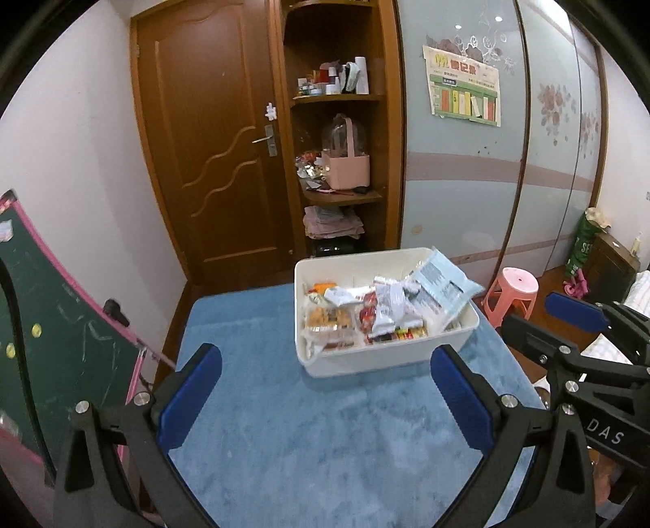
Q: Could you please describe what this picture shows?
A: A robot's or hand-held device's grippers are at a blue-covered table holding a white bin of packaged items, in a room with a wooden door, corner shelves and a frosted-glass wardrobe.
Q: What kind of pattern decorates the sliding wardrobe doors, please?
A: A floral pattern
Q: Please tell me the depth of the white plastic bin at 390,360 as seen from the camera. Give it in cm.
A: 38.3
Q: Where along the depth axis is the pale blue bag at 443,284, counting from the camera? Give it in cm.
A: 42.4
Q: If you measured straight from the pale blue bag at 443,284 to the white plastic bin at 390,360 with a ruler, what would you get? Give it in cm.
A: 16.9
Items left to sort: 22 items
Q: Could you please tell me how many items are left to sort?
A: 22 items
